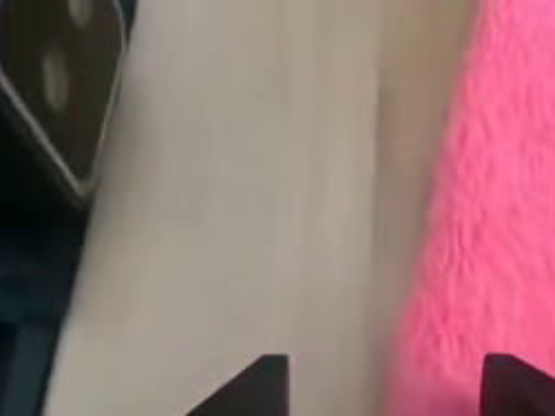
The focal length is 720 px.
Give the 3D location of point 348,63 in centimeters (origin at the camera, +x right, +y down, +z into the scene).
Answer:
(1.6, -3.2, 16.3)

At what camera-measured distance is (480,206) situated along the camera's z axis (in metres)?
0.13

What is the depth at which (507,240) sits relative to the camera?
0.13 m

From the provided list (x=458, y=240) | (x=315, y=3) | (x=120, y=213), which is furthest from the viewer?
(x=315, y=3)

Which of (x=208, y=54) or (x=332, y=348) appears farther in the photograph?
(x=208, y=54)

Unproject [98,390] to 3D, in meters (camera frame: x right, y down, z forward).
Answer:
(-0.031, 0.032, 0.128)

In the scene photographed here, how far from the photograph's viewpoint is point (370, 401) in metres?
0.12

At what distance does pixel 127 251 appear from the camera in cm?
14.1

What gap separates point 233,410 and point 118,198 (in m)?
0.07

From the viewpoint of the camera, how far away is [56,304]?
13.5 centimetres

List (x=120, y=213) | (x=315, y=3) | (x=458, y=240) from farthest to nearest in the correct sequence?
(x=315, y=3) > (x=120, y=213) > (x=458, y=240)

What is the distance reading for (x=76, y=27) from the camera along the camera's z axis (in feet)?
0.43

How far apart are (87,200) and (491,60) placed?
82 millimetres

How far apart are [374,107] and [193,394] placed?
72 millimetres

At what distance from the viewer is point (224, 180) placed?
149 millimetres

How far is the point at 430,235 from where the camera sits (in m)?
0.13

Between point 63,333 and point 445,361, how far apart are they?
69 millimetres

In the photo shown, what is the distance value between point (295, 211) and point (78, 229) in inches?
1.66

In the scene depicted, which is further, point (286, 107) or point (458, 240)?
point (286, 107)

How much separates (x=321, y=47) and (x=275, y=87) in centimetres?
1.5

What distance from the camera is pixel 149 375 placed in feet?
0.42

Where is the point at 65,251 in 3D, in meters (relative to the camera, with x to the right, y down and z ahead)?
(-0.040, 0.008, 0.139)
